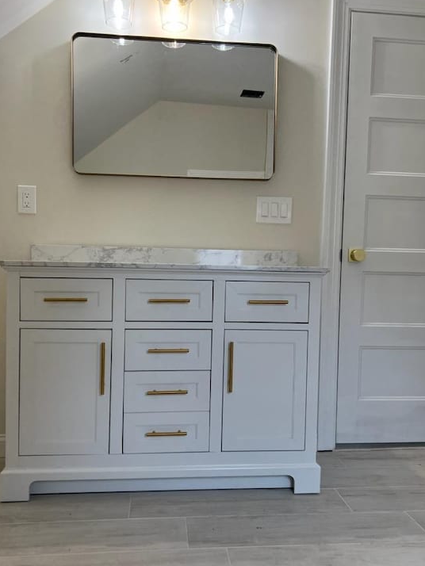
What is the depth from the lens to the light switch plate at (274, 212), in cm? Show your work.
Edges: (256, 210), (292, 210)
True size parallel to the image plane ≈ 16.1 cm
Size in the image = 292 - 256 = 36 px
Focal length ≈ 520 px
Distance = focal length * true size / size in the image = 520 * 16.1 / 36 = 232.6 cm
